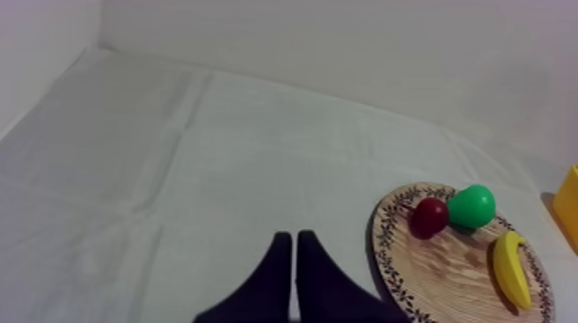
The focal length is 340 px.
Q1. is the round wooden board located at (441, 265) more distant from the lens than point (273, 285)
Return a boolean.
A1. True

Q2. Find the depth of point (574, 93). Use cm. Roughly is fine.
A2. 70 cm.

Q3. camera to point (164, 260) distance pls
Use cm. Roughly is fine.
A3. 30 cm.

Q4. Seen from the camera, which is farther off, point (106, 229) or point (292, 195)?
A4. Point (292, 195).

Q5. Based on this photo, what's the distance between point (164, 260) and the round wooden board located at (441, 265)? Use cm. Roughly is fine.
A5. 32 cm.

Q6. what is distance of point (221, 30) to the camera
Use cm. Roughly is fine.
A6. 62 cm.

